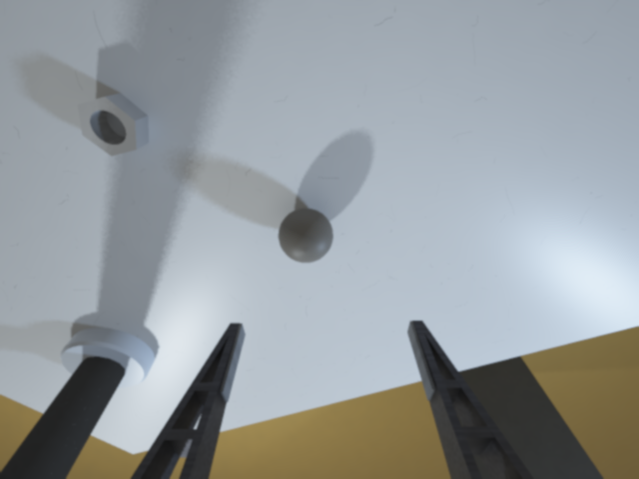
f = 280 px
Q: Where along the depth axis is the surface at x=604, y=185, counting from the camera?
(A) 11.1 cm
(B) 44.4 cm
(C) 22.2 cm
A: (C) 22.2 cm
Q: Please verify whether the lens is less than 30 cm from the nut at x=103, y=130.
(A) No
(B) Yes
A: (B) Yes
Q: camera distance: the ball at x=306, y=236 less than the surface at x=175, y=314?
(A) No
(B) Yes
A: (B) Yes
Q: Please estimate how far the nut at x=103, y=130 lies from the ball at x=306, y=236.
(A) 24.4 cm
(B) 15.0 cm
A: (B) 15.0 cm
